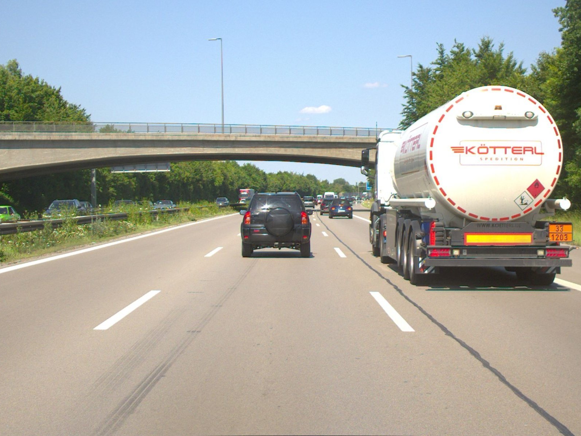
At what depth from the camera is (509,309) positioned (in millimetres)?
17192

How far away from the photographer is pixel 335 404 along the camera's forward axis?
9.10 m

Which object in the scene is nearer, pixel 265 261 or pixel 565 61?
pixel 265 261

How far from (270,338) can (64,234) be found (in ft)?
83.5

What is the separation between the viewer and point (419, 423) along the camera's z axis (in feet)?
27.5

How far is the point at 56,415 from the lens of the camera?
8.63m

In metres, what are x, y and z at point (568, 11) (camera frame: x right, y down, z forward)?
(12.45, -9.18, 55.65)

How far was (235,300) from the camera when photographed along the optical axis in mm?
18193

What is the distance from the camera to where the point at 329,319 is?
15.4 metres

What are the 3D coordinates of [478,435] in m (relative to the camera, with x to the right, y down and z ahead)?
(1.22, 1.40, 8.06)

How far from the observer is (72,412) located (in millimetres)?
8845

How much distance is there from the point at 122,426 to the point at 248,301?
9824 millimetres

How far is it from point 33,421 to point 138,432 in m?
0.90

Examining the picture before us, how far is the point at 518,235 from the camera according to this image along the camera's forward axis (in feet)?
63.3

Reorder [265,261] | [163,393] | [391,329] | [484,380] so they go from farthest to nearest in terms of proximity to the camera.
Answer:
[265,261] → [391,329] → [484,380] → [163,393]

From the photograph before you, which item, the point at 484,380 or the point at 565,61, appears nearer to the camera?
the point at 484,380

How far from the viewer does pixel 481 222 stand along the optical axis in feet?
67.1

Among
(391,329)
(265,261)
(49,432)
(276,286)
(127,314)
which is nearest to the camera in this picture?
(49,432)

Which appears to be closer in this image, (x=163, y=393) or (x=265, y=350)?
(x=163, y=393)

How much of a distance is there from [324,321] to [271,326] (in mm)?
944

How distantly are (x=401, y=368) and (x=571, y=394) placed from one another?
1.83 m

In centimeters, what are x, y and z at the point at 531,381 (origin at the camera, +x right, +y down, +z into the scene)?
(202, 137, 1045)

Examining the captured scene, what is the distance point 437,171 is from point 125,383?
11569 millimetres
